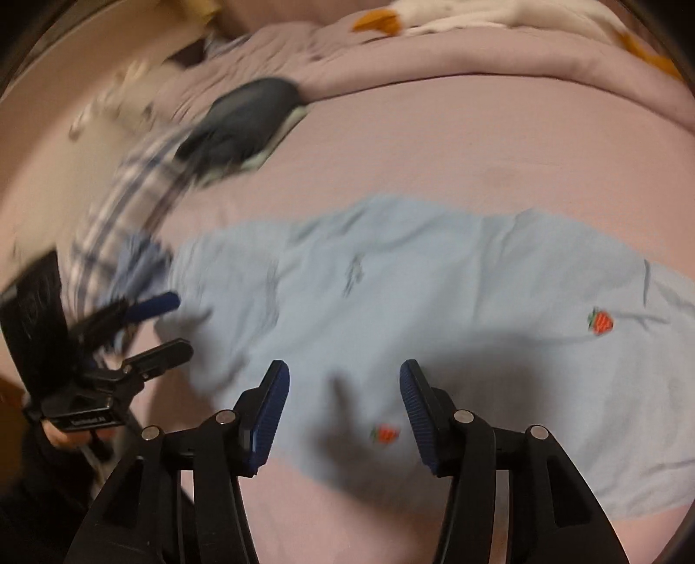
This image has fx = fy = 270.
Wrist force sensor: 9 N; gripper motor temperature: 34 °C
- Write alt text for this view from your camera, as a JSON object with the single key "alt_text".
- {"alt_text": "Black gripper fingers above a light blue cloth with red strawberry designs, spread on a pink bed, with a second gripper at the left."}
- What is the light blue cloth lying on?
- The light blue cloth is lying on the pink bedding.
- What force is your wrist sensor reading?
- My wrist force sensor is reading 9 N.
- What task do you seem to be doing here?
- I seem to be handling or folding laundry on a bed.
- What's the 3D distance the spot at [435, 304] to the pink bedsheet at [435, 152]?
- 0.168 m
